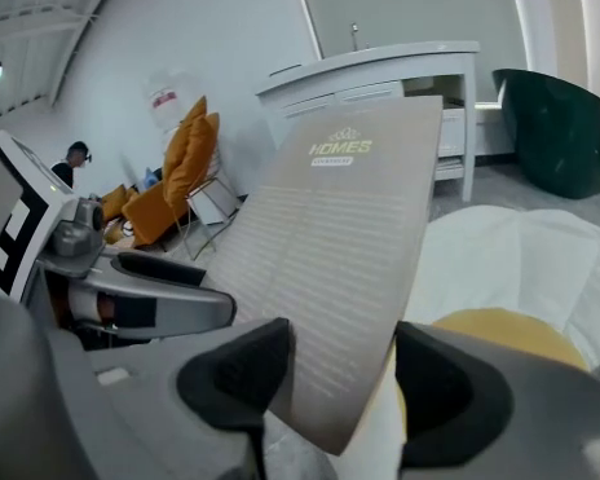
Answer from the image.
Input: Which would the camera see as farther away: the point at (374, 366) or the book at (326, 243)?
Output: the book at (326, 243)
Input: What's the depth to the point at (464, 221)? (in cm)
Output: 41.4 cm
Input: I'd like the distance from the camera to the point at (313, 65). (in cm)
Output: 62.0 cm
Input: Identify the one closer to the camera: the point at (477, 326) or the point at (323, 326).
Output: the point at (323, 326)
Input: Depth to the point at (406, 75), please. (in cm)
Output: 55.7 cm
Input: Estimate the camera's range to the point at (397, 181). (in cm)
Output: 10.1 cm
Input: Quick check: how far is the point at (397, 181) from the point at (323, 326)? (in cm)
Output: 9.1 cm
